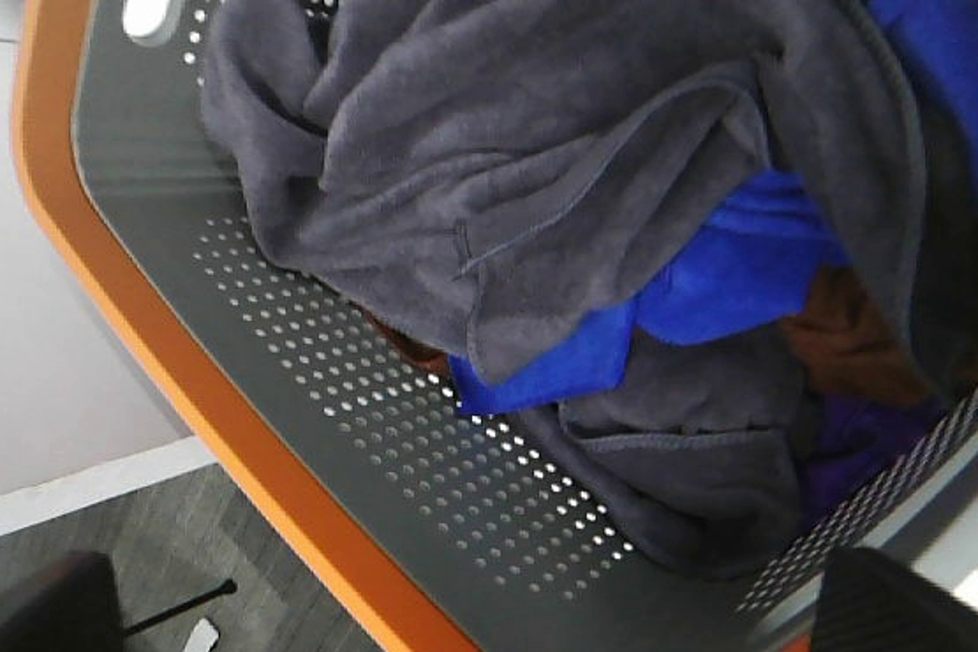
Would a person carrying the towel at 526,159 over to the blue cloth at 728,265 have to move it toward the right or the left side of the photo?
right

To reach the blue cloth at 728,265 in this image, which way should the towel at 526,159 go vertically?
down

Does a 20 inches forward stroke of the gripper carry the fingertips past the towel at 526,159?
yep

